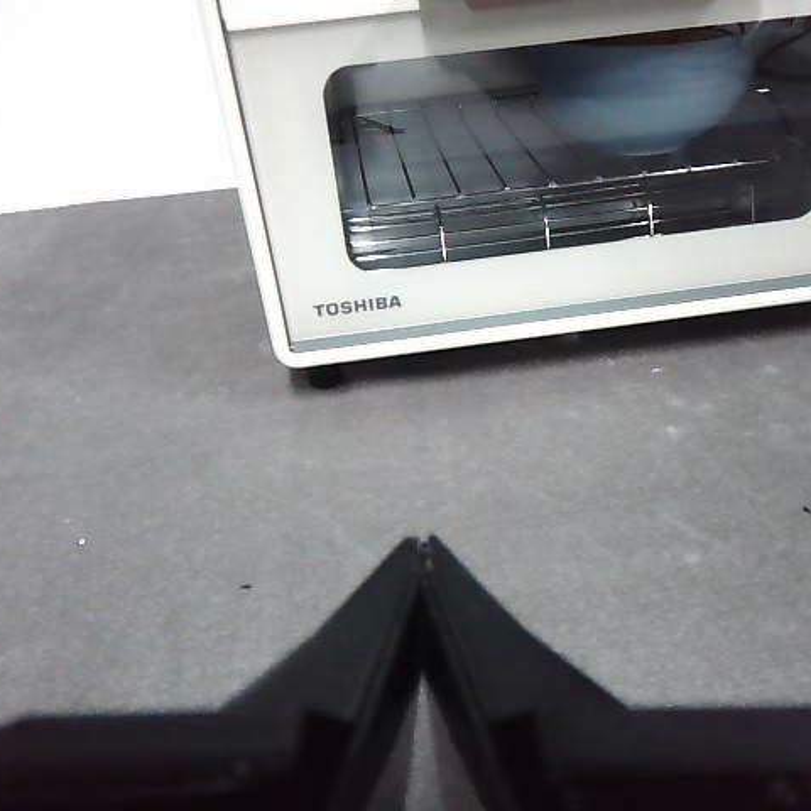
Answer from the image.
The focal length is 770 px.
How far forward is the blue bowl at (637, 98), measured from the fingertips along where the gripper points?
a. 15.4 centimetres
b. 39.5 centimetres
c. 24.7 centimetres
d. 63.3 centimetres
c. 24.7 centimetres
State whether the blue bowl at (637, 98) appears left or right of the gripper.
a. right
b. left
a. right
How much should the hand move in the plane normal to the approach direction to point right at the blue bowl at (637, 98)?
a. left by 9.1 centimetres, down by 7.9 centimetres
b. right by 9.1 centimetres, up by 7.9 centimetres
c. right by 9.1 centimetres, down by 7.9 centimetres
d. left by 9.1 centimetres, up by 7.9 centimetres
b. right by 9.1 centimetres, up by 7.9 centimetres
